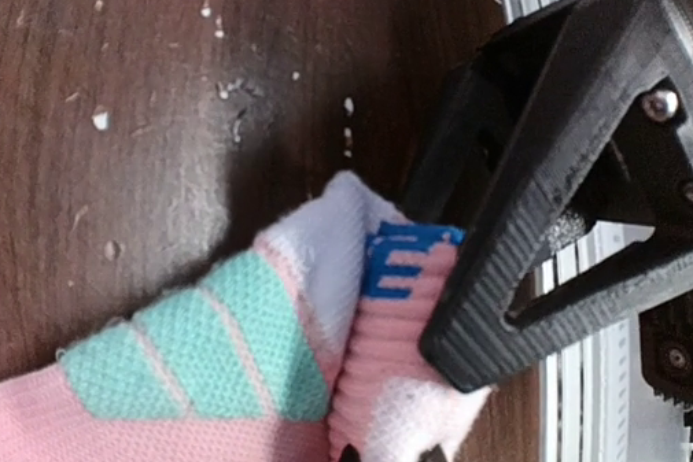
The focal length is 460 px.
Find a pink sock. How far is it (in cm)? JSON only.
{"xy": [397, 410], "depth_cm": 8.4}
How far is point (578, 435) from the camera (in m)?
0.21
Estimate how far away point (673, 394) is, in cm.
13.9
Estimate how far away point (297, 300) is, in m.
0.09
